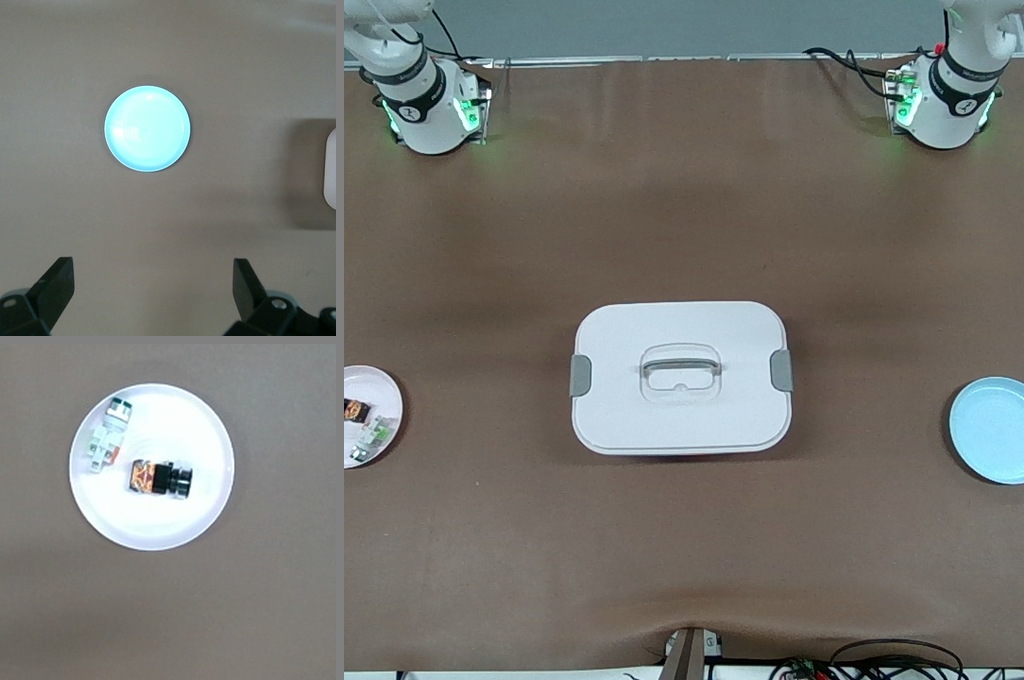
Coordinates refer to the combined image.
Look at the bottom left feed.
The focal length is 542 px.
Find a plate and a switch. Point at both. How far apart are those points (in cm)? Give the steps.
Plate: pixel (139, 530), depth ≈ 62.7 cm
Switch: pixel (161, 478), depth ≈ 59.3 cm
Difference in the image plane ≈ 5.9 cm
Depth difference = 62.7 - 59.3 = 3.4 cm
Distance = √(difference in the image plane² + depth difference²) = √(5.9² + 3.4²) = 6.8 cm
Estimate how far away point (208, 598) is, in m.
0.640
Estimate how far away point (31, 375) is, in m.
0.608
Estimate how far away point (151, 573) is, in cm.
63.9
